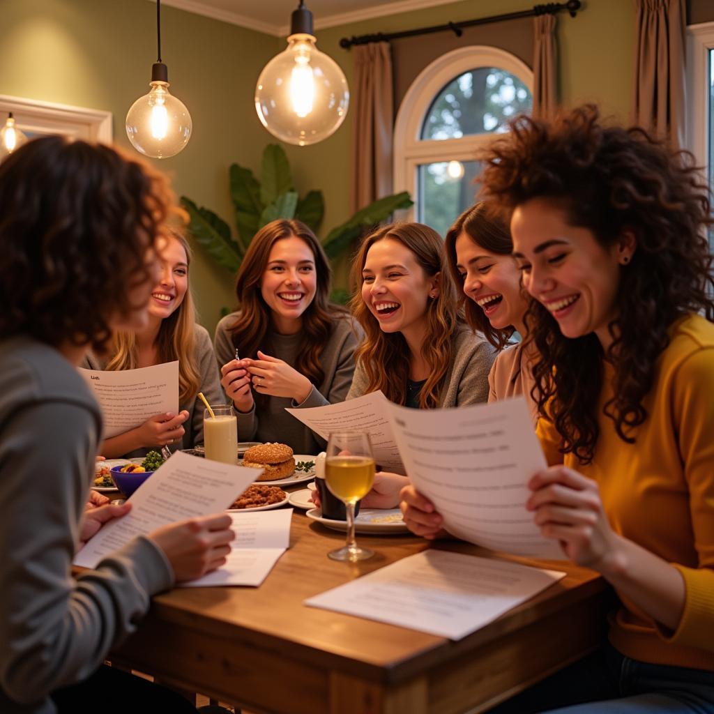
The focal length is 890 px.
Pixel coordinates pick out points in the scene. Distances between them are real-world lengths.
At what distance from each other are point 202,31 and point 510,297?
14.8 feet

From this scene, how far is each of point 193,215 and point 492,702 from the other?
198 inches

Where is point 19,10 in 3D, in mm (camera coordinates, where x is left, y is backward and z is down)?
(1878, -4980, -1932)

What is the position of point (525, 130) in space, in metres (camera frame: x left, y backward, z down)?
(-0.29, -1.55, -0.39)

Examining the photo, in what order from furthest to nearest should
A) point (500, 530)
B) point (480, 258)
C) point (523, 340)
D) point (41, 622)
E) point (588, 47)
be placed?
point (588, 47)
point (480, 258)
point (523, 340)
point (500, 530)
point (41, 622)

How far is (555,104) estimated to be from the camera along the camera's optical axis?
5.20m

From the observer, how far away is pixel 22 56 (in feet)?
16.5

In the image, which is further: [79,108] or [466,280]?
[79,108]

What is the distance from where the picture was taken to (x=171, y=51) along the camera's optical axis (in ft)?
19.1

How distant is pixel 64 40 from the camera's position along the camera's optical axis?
5227 millimetres

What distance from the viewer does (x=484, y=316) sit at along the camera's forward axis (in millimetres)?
2410

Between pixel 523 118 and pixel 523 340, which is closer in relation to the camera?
pixel 523 118

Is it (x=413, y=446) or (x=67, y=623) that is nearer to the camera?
(x=67, y=623)

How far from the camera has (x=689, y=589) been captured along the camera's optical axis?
133 centimetres

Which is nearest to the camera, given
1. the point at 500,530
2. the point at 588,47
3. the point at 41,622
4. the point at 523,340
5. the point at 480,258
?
the point at 41,622

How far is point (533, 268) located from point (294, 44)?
1.01 meters

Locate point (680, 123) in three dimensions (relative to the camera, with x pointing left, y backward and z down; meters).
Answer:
(-1.72, -4.75, -1.24)

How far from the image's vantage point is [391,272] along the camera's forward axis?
2.66 metres

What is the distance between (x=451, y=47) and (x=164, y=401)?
4.14m

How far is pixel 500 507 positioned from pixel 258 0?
5.30 meters

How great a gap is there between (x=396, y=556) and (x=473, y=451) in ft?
1.11

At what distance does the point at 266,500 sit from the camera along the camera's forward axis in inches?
75.9

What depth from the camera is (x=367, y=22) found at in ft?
20.2
